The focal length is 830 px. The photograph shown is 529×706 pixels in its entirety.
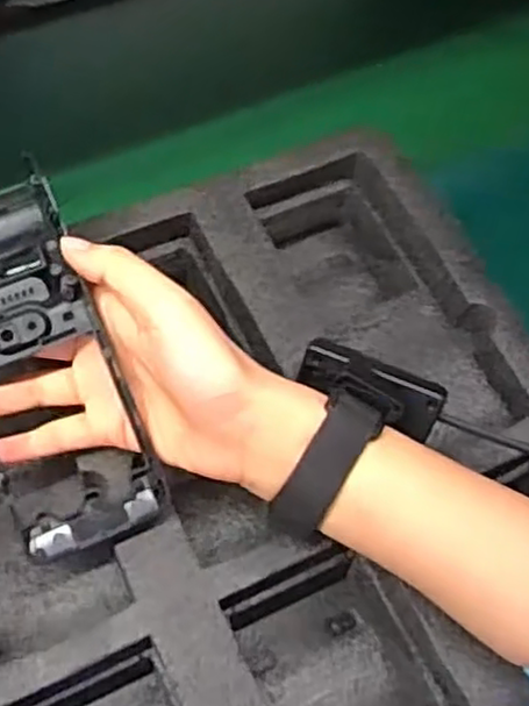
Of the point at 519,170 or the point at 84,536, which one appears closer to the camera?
the point at 84,536

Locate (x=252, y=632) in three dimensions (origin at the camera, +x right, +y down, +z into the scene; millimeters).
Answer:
(-7, 150, 435)

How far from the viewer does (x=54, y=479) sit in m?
0.42

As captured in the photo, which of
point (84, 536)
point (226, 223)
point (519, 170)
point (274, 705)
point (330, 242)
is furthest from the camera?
point (519, 170)

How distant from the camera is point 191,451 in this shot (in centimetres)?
37.3

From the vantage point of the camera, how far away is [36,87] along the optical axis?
2.493ft

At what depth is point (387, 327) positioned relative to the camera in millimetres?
486

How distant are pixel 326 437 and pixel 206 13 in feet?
1.85

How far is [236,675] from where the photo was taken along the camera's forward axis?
36.1 cm

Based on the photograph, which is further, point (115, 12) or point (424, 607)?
point (115, 12)

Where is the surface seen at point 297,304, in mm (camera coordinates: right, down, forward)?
(17, -26, 463)

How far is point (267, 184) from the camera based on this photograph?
1.617 ft

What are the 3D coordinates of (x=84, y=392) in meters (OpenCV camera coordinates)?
(-0.087, 0.019, 0.393)

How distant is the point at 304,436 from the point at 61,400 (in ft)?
0.39

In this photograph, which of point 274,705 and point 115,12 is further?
point 115,12

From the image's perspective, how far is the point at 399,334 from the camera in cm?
48.3

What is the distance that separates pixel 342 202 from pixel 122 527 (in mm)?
276

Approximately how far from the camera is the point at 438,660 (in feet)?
1.25

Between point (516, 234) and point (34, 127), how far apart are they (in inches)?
17.58

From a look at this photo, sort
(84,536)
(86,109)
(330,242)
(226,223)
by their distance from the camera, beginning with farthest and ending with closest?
(86,109), (330,242), (226,223), (84,536)

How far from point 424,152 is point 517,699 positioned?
0.50 m

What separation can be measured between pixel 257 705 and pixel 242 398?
0.14 m

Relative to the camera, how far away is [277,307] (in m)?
0.45
